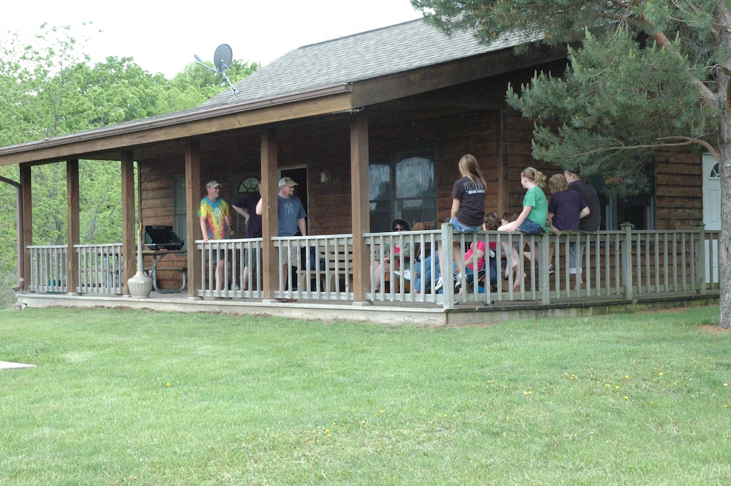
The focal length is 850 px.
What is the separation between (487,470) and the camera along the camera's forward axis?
13.0 feet

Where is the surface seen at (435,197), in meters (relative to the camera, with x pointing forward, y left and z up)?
(11.95, -0.98, 0.63)

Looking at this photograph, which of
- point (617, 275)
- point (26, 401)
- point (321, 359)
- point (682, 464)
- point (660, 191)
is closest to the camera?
point (682, 464)

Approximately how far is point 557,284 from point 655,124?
203cm

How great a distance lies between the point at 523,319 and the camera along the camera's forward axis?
922cm

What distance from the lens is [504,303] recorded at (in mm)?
9898

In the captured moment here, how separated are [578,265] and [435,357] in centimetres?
360

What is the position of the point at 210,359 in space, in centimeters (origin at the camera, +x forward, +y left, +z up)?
(719, 130, -98)

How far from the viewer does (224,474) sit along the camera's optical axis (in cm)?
398

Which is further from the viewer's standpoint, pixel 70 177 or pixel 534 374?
pixel 70 177

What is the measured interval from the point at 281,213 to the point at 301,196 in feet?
10.3

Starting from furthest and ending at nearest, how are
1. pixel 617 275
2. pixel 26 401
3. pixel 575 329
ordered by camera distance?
pixel 617 275
pixel 575 329
pixel 26 401

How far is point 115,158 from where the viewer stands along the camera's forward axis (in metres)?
15.0

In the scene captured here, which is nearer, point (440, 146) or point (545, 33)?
point (545, 33)

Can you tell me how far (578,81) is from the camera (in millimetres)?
8320

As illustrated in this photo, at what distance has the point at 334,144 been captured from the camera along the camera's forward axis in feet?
43.9

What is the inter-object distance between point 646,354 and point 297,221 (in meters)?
5.80

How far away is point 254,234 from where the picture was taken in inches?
461

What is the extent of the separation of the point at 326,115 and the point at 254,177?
5.40 metres

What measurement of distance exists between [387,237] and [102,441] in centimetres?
573

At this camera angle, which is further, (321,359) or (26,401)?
(321,359)

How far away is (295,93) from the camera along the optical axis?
31.1 feet

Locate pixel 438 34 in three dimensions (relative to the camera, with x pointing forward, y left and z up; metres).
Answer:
(13.72, -1.17, 3.34)
